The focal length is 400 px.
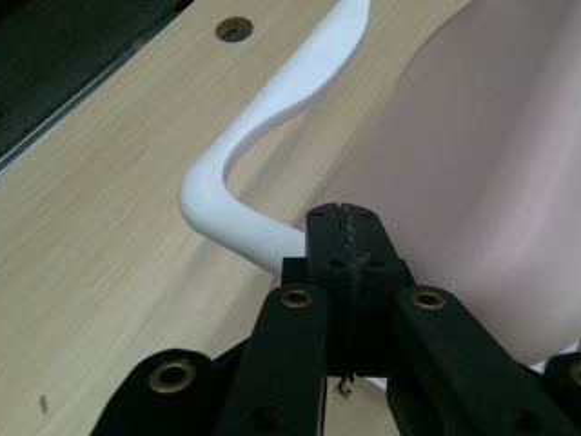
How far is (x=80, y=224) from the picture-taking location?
1.321 feet

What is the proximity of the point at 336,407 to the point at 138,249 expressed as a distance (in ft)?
0.76

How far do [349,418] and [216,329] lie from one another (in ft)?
0.43

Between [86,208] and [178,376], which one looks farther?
[86,208]

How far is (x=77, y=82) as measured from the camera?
1.42m

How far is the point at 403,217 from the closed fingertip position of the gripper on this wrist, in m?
0.03

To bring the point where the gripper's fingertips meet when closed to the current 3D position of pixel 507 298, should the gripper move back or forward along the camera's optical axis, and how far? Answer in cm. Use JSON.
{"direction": "back", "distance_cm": 2.7}

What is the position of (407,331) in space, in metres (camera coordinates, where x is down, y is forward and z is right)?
(0.020, 0.068, 0.020)

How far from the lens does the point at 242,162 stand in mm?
419

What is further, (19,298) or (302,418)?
(19,298)

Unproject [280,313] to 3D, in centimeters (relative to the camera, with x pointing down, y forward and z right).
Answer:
(1.7, 6.9, -0.2)

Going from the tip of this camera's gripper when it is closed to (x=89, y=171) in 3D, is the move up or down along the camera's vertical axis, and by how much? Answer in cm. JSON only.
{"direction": "up", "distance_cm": 5.7}

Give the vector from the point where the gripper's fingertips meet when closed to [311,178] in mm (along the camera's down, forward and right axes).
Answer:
(-48, 292, 8)

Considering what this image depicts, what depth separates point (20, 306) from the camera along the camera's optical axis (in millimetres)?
369

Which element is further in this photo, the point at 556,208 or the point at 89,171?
the point at 89,171

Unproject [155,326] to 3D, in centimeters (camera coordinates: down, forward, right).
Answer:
(9.5, 35.0, -11.8)

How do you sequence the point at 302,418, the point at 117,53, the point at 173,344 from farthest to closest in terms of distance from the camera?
the point at 117,53, the point at 173,344, the point at 302,418

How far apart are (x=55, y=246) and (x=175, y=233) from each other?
0.12m

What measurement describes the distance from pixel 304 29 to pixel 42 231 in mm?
382

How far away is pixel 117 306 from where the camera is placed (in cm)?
36.1

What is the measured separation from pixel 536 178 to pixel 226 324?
29.5 centimetres

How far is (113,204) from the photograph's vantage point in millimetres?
410

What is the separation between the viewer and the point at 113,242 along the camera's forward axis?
1.281ft

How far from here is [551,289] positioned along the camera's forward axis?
3.33 inches

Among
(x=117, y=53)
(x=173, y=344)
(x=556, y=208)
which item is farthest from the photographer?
(x=117, y=53)

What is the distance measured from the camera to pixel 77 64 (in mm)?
1464

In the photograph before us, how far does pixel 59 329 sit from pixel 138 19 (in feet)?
5.04
